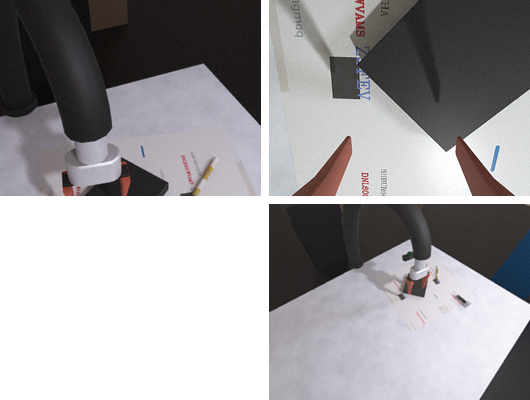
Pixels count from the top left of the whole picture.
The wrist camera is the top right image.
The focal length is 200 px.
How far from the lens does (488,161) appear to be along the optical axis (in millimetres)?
221

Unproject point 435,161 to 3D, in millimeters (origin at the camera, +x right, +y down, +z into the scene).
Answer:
(41, 71, 221)

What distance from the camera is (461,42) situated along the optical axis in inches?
6.15

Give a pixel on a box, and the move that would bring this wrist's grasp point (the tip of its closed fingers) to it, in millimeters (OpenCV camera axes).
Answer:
(454,63), offset (42, -64, 11)

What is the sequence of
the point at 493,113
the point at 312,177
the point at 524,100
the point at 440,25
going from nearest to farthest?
the point at 440,25 < the point at 493,113 < the point at 524,100 < the point at 312,177

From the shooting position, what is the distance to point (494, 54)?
159mm

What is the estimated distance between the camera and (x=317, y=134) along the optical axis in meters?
0.213

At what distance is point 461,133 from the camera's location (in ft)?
0.599

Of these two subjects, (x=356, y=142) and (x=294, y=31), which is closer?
(x=294, y=31)

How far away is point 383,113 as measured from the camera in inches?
8.00

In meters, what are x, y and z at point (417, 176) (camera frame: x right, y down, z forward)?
(0.020, 0.091, 0.229)

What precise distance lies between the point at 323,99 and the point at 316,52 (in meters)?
0.046

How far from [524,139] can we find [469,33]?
0.446 feet

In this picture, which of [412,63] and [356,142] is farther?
[356,142]

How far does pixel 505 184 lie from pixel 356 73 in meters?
0.211

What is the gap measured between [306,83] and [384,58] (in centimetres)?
8.8

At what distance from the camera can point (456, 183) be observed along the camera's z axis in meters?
0.231

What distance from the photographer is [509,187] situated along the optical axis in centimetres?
23.1
